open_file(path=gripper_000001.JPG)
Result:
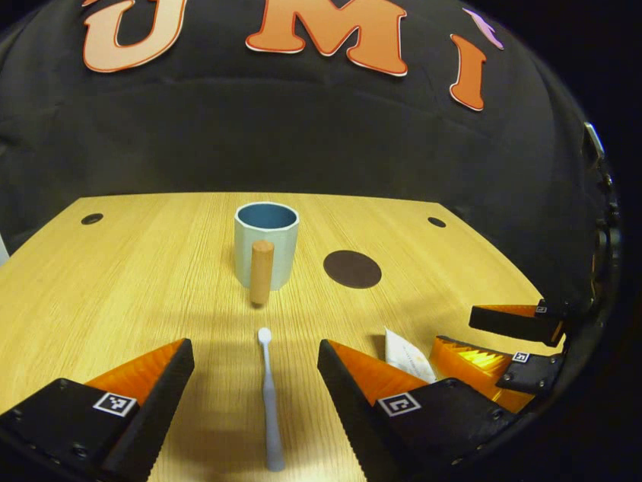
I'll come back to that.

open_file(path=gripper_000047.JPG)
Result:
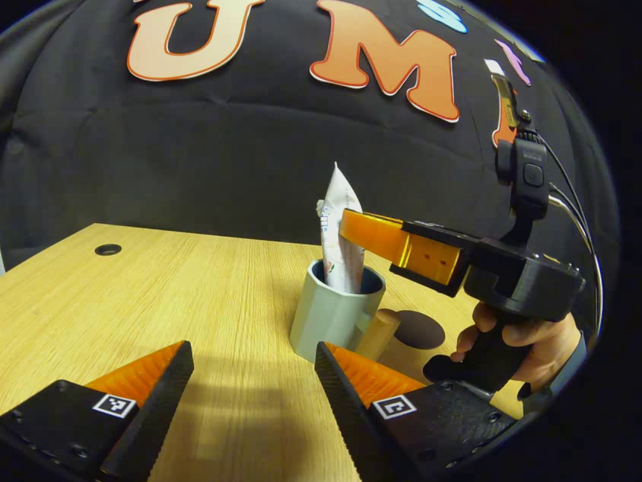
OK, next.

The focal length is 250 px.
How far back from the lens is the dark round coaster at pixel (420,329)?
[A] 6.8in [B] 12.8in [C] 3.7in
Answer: B
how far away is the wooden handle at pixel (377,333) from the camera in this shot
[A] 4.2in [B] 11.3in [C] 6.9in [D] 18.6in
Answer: C
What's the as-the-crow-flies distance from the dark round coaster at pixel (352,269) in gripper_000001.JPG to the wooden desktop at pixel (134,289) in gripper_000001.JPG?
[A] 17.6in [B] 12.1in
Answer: B
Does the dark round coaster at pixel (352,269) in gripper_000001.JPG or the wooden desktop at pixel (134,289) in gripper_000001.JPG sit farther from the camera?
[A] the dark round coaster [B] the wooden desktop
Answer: A
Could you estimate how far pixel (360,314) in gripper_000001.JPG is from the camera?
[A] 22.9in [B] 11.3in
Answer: B
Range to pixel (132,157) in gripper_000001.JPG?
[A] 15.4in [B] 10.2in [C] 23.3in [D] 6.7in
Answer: A
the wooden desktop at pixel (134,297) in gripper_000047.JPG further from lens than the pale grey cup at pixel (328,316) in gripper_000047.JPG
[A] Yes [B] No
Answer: A
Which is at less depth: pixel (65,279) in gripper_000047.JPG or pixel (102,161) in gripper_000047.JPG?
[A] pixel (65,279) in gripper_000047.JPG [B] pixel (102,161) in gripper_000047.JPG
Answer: A
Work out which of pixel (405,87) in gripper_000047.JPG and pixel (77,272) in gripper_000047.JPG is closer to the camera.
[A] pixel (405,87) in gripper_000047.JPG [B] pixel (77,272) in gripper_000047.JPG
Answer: B
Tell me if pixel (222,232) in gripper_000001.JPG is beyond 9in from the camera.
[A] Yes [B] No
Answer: A
